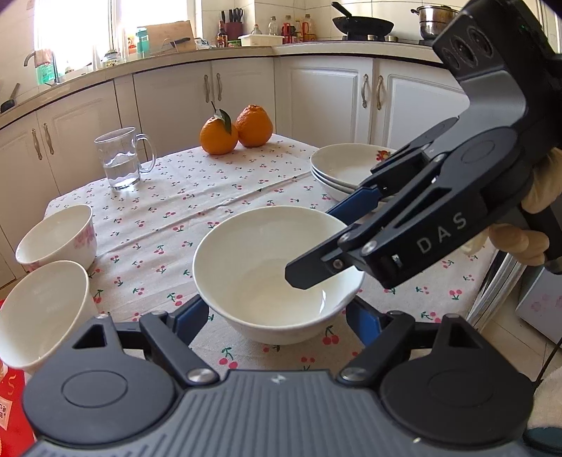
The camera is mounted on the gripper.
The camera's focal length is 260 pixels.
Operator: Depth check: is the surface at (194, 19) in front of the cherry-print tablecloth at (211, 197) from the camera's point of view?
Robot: no
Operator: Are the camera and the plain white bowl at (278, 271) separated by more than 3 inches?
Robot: yes
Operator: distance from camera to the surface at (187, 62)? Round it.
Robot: 95 centimetres
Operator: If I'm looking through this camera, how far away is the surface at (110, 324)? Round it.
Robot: 8 centimetres
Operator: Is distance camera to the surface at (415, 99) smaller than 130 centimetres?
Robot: yes
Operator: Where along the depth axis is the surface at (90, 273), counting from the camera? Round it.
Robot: 23 centimetres
